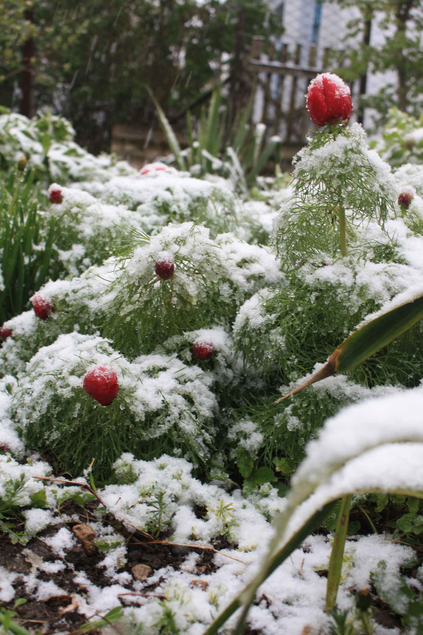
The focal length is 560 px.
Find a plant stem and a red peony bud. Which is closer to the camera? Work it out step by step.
Plant stem: pixel (337, 554), depth ≈ 47.2 cm
Red peony bud: pixel (328, 100), depth ≈ 57.7 cm
Depths: 47.2 < 57.7
Closer: plant stem
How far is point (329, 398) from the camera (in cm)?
63.0
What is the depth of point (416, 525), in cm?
57.6
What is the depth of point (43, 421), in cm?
64.7
